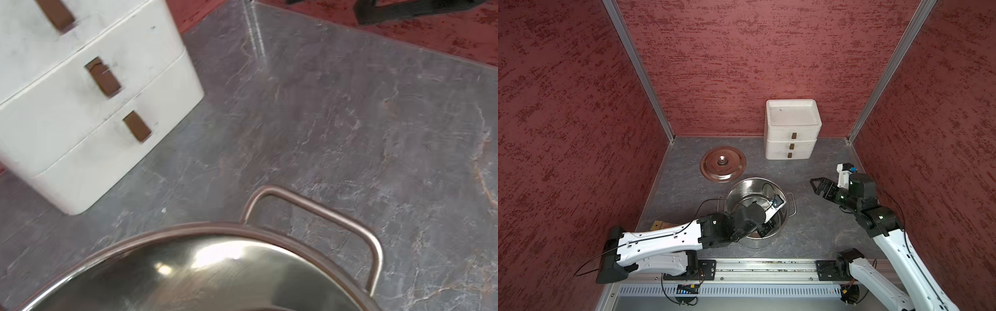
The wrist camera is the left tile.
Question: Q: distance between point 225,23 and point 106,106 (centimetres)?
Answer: I get 35.4 centimetres.

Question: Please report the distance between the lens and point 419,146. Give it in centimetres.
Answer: Roughly 42.5 centimetres from the viewpoint.

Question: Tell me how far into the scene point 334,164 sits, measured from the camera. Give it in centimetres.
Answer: About 44.2 centimetres from the camera.

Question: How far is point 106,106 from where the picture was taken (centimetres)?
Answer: About 48.1 centimetres from the camera.

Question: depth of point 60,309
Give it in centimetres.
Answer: Estimated at 22.6 centimetres.

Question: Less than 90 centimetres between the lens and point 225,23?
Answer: yes

